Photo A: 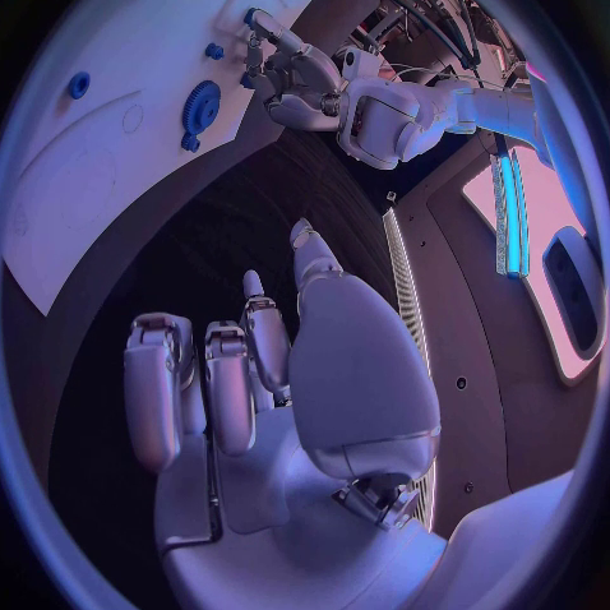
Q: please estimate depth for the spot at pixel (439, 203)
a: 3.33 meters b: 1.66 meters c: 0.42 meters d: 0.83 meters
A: b
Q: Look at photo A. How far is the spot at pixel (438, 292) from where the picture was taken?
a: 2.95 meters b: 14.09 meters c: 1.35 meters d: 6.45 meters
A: c
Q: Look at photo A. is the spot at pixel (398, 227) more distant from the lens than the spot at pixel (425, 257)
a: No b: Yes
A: b
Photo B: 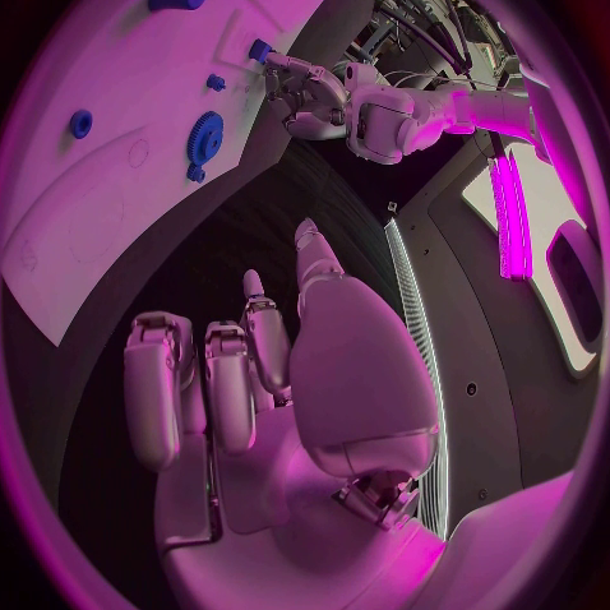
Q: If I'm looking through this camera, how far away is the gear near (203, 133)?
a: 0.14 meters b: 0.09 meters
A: a
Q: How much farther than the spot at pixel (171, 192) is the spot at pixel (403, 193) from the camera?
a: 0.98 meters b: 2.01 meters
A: b
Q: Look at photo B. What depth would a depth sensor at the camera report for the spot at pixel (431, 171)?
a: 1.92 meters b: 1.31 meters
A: a
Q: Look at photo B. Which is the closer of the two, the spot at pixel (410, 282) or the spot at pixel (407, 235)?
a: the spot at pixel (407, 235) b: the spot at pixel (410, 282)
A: b
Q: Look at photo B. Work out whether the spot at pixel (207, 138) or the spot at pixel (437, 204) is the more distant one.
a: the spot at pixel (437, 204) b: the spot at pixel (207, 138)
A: a
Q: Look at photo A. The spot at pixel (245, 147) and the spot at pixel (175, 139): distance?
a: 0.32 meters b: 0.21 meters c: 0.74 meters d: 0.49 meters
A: a
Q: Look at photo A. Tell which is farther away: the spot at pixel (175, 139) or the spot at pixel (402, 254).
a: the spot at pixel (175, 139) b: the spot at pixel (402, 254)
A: b
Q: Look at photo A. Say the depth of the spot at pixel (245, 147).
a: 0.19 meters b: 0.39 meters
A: b
